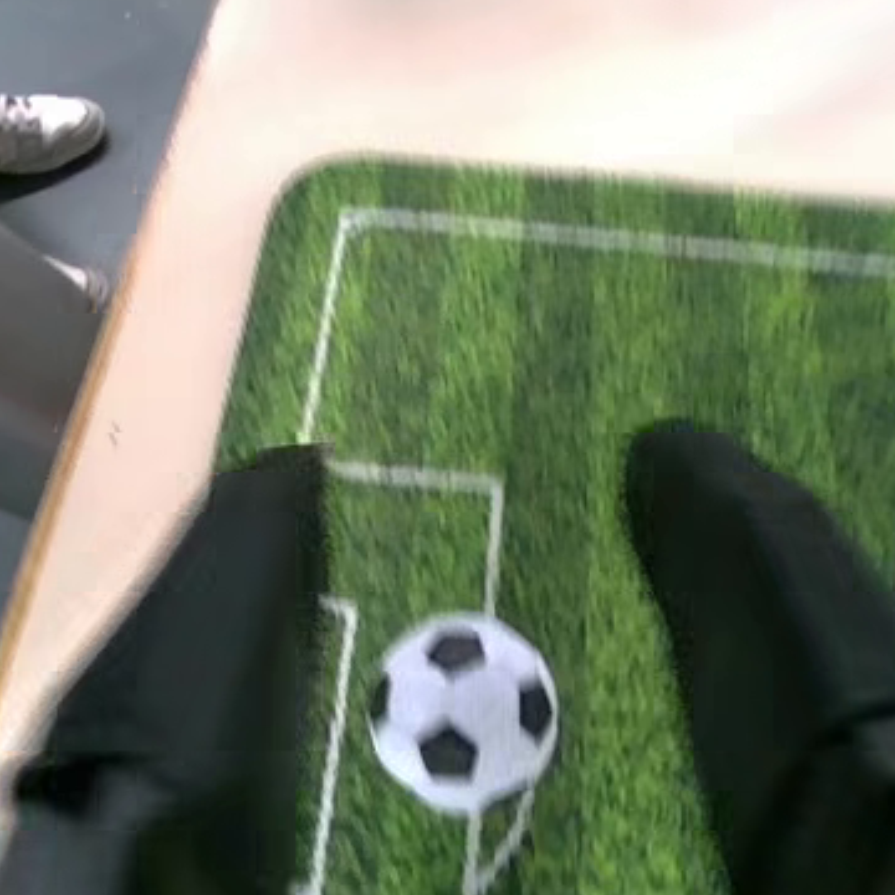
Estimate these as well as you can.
Determine the physical width of the soccer ball.
24 millimetres

Estimate the distance between the camera and the soccer ball.
126 millimetres

